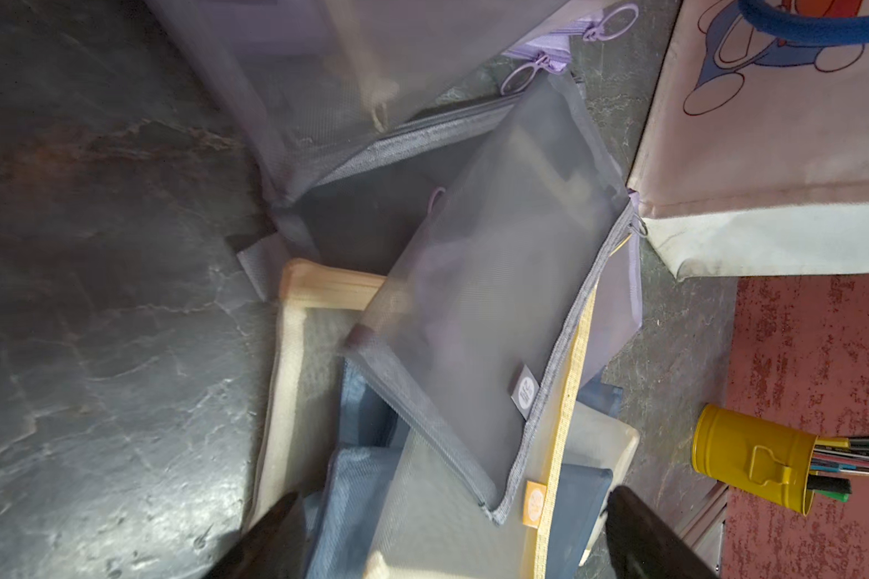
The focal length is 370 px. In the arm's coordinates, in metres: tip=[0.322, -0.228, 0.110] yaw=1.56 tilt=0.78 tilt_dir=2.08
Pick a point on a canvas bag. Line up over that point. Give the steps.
Canvas bag: pixel (814, 161)
Spot straight below the gripper: (326, 402)
Gap right in the image: about 0.285 m
Gap up in the image: about 0.114 m
Image right, in the arm's axes = (cos(yaw), sin(yaw)) = (cos(1.56), sin(1.56)) = (0.011, 1.000)
Image up, in the arm's axes = (-sin(yaw), cos(yaw)) = (-1.000, 0.011)
Move = gap right * image right + gap up * image up = 0.285 * (0.011, 1.000) + 0.114 * (-1.000, 0.011) = (-0.111, 0.286) m
New position = tip + move = (0.322, -0.228) + (-0.111, 0.286) = (0.211, 0.058) m
Length of the move = sqrt((-0.111)^2 + 0.286^2) = 0.307 m
Lined up already (within 0.02 m)? 0.307 >= 0.02, so no
